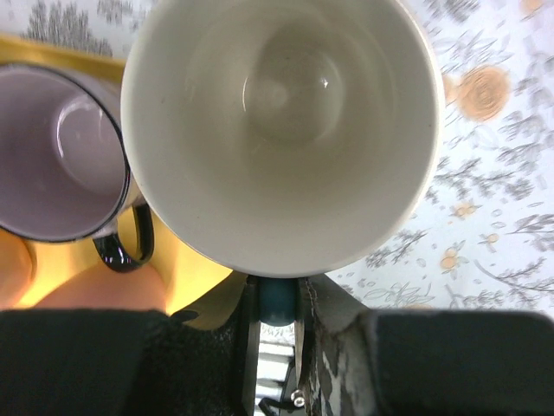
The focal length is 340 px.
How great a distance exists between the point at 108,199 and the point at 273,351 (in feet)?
0.634

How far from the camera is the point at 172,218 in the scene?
0.095 meters

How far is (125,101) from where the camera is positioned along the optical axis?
0.273ft

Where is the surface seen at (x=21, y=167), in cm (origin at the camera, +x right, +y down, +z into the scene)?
(-15.6, -2.7, 20.1)

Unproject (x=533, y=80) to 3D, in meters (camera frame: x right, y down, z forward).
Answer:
(0.191, -0.099, 0.252)

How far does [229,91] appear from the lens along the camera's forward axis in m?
0.127

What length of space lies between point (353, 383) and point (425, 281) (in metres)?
0.286

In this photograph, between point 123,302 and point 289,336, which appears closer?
point 123,302

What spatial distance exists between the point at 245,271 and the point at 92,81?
0.456ft

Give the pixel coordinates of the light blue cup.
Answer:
(286, 113)

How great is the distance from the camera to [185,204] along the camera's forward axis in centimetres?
10.0

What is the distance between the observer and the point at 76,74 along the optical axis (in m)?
0.165

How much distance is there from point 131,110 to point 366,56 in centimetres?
6.8

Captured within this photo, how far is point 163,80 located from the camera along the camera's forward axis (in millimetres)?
92

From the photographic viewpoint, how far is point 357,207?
0.334ft

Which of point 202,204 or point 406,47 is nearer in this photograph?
point 406,47

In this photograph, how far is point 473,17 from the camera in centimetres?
23.8

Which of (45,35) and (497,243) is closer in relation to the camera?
(45,35)
